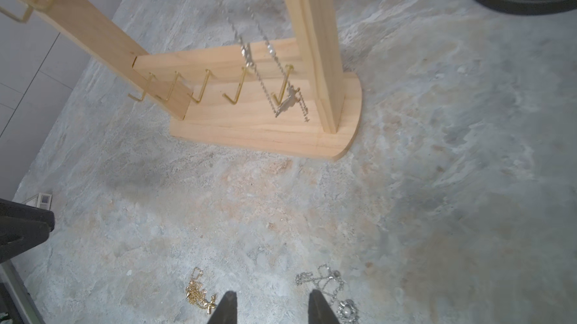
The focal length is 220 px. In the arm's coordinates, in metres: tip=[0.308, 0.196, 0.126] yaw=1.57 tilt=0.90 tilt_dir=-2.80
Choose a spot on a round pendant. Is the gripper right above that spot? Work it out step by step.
Round pendant: pixel (347, 311)
Where the gripper would land: (323, 283)
Gap right in the image ≈ 0.019 m
Gap up in the image ≈ -0.019 m
Image right, in the arm's axes = (cos(yaw), sin(yaw)) = (cos(1.57), sin(1.57)) = (0.001, 1.000)
Image up, in the arm's axes = (-sin(yaw), cos(yaw)) = (-1.000, 0.001)
Move = gap right × image right + gap up × image up = 0.019 × (0.001, 1.000) + (-0.019) × (-1.000, 0.001) = (0.019, 0.019) m
Target = tip + move = (0.308, 0.196) + (0.019, 0.019) = (0.327, 0.215) m
Distance to move = √(0.019² + 0.019²) = 0.027 m
Lined up (within 0.02 m)? 0.027 ≥ 0.02, so no
